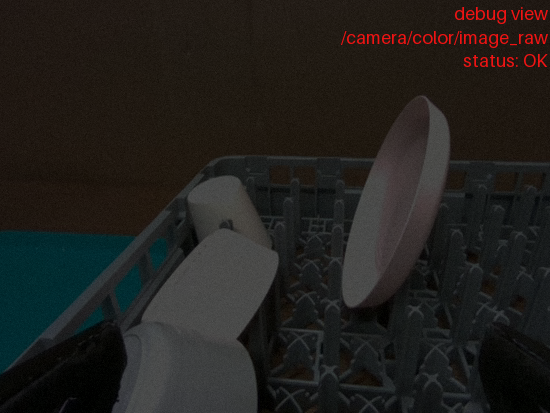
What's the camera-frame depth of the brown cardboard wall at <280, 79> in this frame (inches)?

22.2

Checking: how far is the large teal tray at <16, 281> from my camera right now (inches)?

17.4

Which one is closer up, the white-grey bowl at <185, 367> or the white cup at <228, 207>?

white-grey bowl

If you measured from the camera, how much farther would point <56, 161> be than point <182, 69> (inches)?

5.2

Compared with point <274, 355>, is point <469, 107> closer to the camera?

no

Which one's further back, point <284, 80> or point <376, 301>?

point <284, 80>

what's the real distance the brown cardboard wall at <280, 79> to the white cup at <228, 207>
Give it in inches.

10.9

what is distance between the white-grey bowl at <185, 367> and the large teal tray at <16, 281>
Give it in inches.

15.1

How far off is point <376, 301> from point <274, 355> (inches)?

4.1

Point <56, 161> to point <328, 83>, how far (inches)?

20.8

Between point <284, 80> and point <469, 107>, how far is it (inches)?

10.8

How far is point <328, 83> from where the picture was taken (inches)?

21.7

